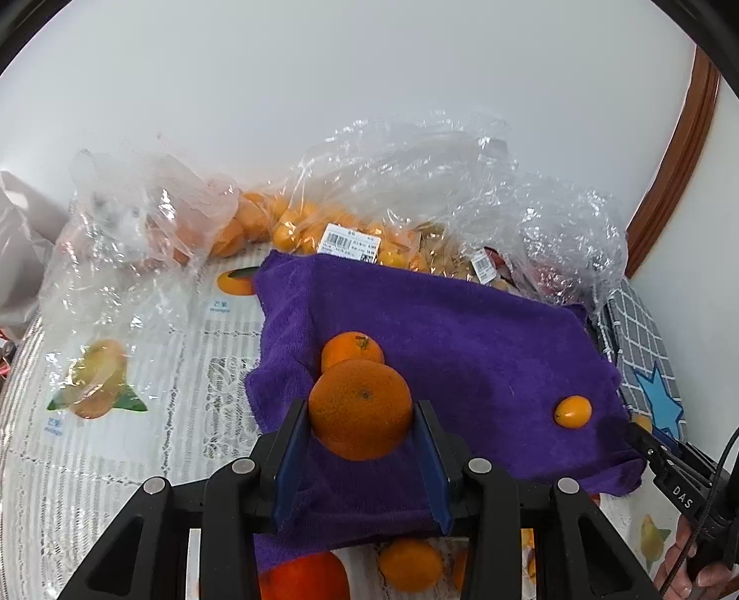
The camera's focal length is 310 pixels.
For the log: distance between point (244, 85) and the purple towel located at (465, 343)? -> 36.5 centimetres
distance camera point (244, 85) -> 26.0 centimetres
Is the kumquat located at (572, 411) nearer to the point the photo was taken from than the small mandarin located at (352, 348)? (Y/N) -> N
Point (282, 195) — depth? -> 30.2 centimetres
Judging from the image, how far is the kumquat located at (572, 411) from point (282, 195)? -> 35.5 centimetres
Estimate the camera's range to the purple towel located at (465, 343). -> 27.7 centimetres
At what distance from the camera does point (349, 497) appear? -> 14.7 centimetres
